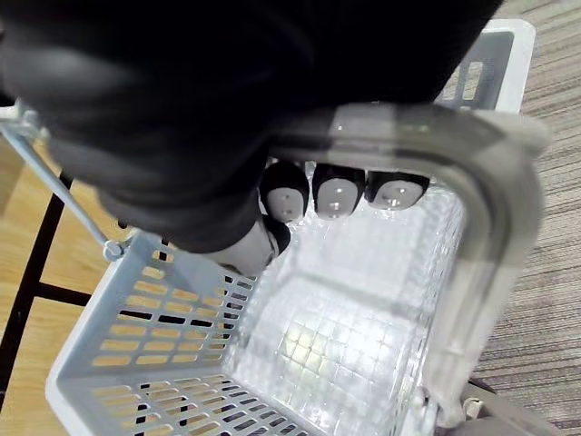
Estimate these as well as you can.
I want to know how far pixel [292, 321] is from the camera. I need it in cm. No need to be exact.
36 centimeters
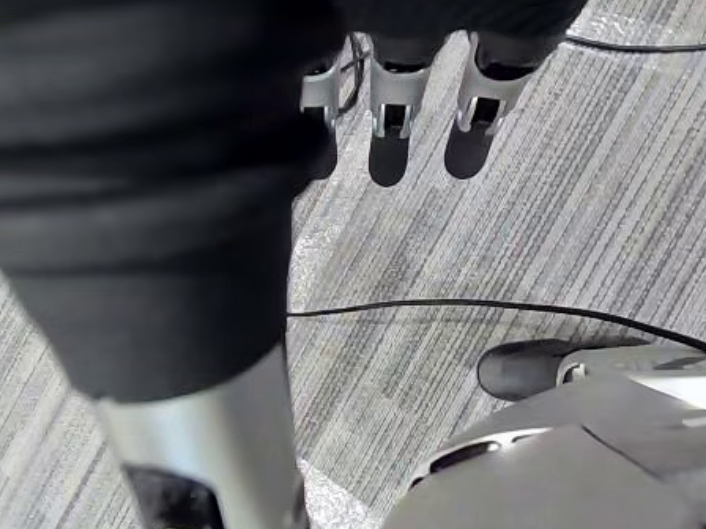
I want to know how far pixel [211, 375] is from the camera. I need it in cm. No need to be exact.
7 centimeters
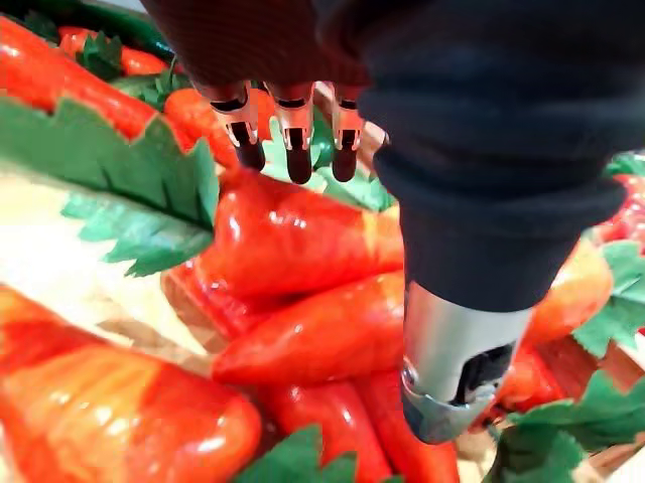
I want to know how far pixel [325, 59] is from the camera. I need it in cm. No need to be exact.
7 centimeters
